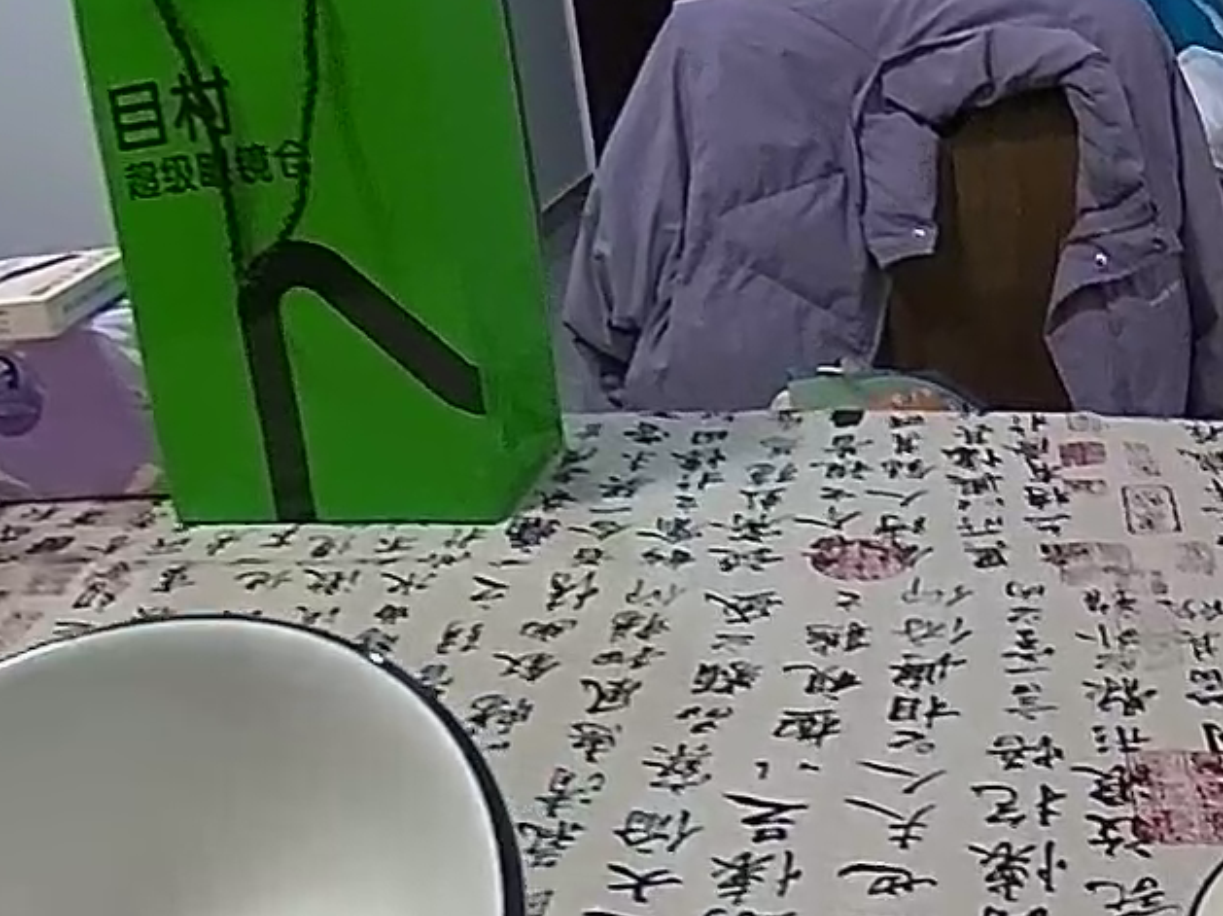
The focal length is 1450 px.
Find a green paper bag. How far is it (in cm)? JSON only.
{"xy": [310, 105], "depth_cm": 57.9}
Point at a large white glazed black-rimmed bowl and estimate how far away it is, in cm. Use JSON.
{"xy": [146, 825], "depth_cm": 18.9}
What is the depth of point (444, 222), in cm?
59.2
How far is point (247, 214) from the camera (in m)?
0.617
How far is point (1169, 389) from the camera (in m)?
1.100
